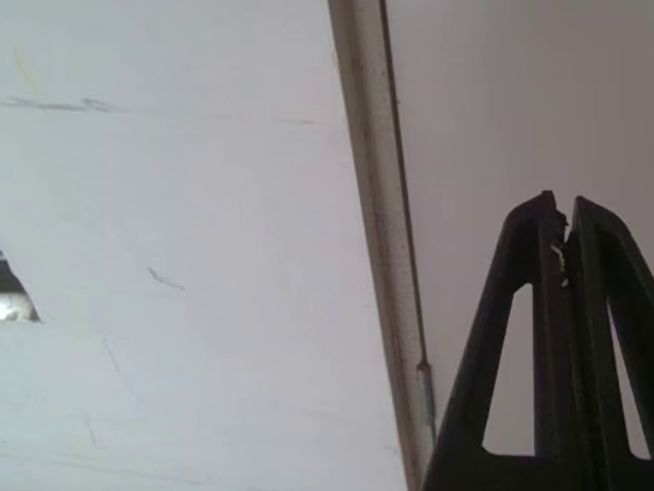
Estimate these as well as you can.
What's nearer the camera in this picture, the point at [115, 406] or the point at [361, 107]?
point at [361, 107]
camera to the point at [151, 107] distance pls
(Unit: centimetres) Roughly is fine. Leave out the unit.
70
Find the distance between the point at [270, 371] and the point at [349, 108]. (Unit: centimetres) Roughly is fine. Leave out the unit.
36
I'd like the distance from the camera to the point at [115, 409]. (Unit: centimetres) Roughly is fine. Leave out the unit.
102
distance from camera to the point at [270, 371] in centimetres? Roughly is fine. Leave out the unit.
89
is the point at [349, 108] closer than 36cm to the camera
no
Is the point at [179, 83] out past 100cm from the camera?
no
